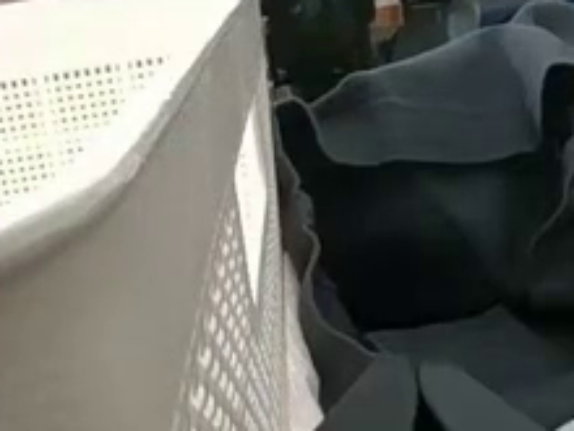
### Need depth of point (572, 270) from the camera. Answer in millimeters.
Somewhere near 338 millimeters.

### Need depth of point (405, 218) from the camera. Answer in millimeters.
Somewhere near 350 millimeters.

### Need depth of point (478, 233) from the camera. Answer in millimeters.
Somewhere near 345 millimeters.

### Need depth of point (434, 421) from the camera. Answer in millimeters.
Somewhere near 84 millimeters.

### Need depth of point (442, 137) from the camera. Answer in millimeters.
Somewhere near 353 millimeters.

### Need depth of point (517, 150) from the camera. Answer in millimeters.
Somewhere near 347 millimeters.

